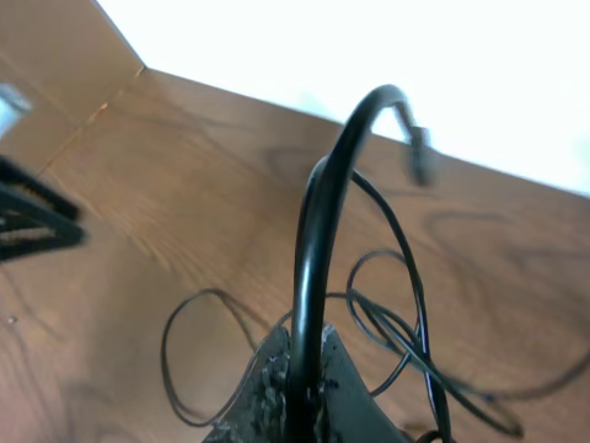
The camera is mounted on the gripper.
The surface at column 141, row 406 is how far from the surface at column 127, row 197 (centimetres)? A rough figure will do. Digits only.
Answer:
38
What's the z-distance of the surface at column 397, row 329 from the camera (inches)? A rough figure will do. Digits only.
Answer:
18
